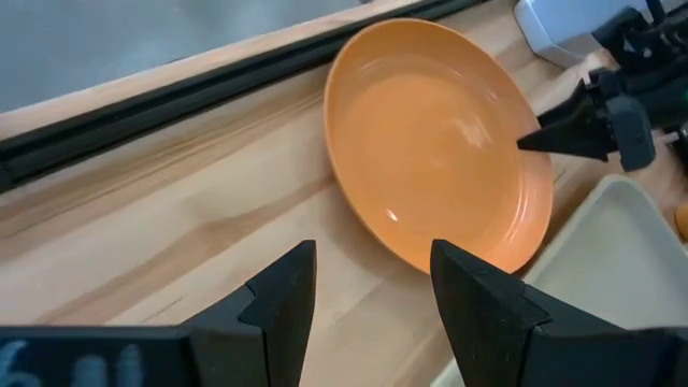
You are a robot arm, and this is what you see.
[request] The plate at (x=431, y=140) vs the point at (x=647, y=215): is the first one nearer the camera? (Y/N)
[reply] Y
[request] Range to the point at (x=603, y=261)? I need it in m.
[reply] 0.396 m
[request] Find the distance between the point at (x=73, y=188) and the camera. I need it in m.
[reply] 0.213 m
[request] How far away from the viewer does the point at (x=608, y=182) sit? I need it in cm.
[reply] 40.7 cm
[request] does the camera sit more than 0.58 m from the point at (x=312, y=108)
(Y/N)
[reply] N
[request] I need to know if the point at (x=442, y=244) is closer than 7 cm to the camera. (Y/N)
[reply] N
